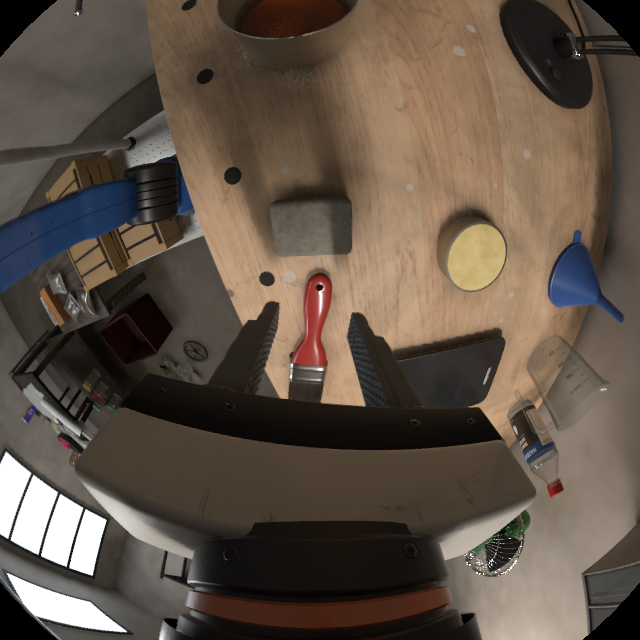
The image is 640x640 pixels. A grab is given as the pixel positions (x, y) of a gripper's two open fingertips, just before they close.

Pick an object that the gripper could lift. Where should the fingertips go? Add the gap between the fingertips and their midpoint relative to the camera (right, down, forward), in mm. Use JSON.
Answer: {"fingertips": [[309, 185], [314, 259]], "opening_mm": 77, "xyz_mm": [-8, -94, 232]}

